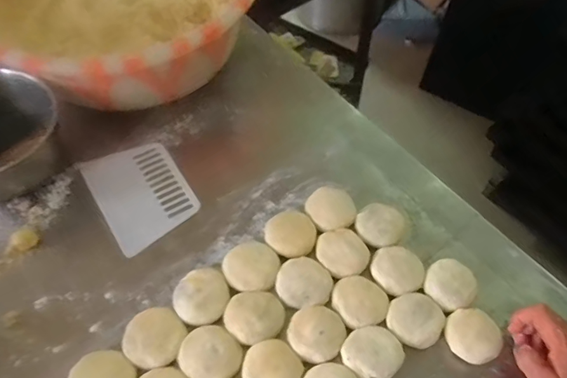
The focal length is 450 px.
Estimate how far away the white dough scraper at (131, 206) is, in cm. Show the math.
Edges: (89, 160), (138, 253)
Actual size ≈ 14.2 cm
Size in pixels = sqrt((138 - 89)^2 + (253 - 160)^2) = 105 px
Depth = focal length * actual size / size in pixels = 450 * 14.2 / 105 = 60.9 cm
